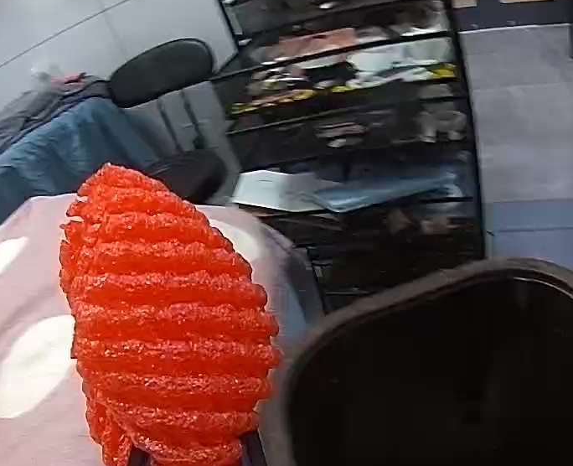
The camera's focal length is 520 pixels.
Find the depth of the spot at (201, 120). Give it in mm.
The depth is 1361 millimetres.

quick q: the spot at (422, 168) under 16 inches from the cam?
no

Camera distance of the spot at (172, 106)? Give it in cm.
I'd estimate 134.5 centimetres.

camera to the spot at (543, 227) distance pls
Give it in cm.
Estimated at 140.9 centimetres.

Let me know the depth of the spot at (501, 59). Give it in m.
About 3.001 metres from the camera.

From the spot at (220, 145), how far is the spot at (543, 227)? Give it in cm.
They're about 96.4 centimetres apart.

